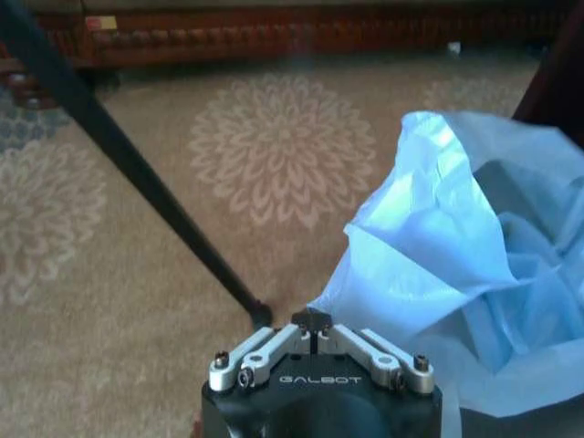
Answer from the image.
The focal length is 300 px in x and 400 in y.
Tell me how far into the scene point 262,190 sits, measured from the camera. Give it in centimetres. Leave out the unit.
61.5
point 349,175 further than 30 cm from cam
yes
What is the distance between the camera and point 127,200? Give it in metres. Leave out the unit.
0.568
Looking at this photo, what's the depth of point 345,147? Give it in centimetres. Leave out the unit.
71.7
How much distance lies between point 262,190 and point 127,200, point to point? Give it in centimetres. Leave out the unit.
25.9
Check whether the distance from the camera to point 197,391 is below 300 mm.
no
